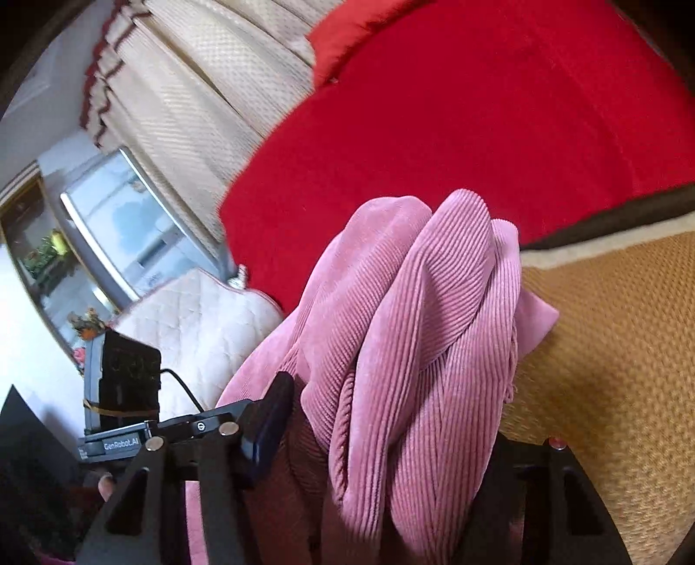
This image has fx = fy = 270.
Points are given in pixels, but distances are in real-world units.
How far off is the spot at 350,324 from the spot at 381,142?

46.3 cm

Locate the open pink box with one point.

open pink box not visible

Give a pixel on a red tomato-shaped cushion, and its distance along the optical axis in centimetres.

not in this picture

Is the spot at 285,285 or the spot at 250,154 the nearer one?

the spot at 285,285

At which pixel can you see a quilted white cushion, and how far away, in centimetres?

196,322, 78.7 cm

